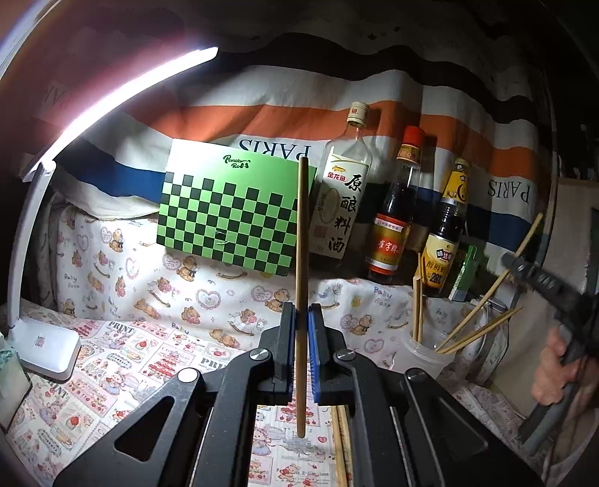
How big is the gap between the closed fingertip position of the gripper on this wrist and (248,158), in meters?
0.176

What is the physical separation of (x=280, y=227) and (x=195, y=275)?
13.7 centimetres

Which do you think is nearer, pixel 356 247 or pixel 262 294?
pixel 262 294

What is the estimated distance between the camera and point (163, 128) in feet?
0.862

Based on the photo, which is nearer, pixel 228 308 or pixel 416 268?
pixel 228 308

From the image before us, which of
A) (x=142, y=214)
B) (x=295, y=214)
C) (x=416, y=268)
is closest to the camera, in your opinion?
(x=295, y=214)

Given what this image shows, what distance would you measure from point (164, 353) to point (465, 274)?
1.655 feet

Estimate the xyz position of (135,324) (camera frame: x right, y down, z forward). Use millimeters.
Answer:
(-254, 117, 280)

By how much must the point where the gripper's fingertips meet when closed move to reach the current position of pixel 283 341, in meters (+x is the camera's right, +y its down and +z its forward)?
(-0.006, 0.002, -0.043)

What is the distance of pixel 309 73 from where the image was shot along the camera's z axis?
0.277 meters

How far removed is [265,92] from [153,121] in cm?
17.1

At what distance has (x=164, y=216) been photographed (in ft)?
0.798

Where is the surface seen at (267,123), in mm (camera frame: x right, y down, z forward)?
(-48, -202, 324)

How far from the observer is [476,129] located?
290mm

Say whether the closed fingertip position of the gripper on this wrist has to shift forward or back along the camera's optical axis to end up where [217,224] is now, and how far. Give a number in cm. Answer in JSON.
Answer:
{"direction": "forward", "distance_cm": 12.0}

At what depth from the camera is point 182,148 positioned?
0.222m

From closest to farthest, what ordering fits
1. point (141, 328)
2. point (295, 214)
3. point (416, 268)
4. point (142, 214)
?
point (295, 214) < point (141, 328) < point (142, 214) < point (416, 268)

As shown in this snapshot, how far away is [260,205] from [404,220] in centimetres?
21.2

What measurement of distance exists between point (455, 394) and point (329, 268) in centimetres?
34.4

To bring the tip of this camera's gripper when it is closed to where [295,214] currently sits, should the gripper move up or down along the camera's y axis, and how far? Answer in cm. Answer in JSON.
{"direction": "up", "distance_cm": 7.4}

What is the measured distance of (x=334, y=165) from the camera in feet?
0.958

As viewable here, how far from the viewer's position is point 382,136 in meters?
0.306

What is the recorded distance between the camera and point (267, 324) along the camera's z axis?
1.033 ft

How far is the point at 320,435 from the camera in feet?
0.651

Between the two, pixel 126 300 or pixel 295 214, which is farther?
pixel 126 300

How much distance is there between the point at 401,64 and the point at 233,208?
1.205 feet

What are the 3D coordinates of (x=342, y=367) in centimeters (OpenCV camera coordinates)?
(1.6, 4.2, 7.3)
